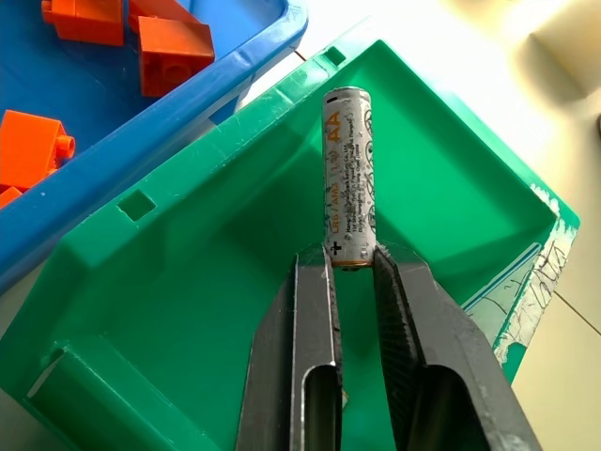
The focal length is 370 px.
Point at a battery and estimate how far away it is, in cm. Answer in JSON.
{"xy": [349, 216], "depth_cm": 10.0}
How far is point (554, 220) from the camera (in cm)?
16.4
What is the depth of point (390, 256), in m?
0.088
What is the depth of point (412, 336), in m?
0.062
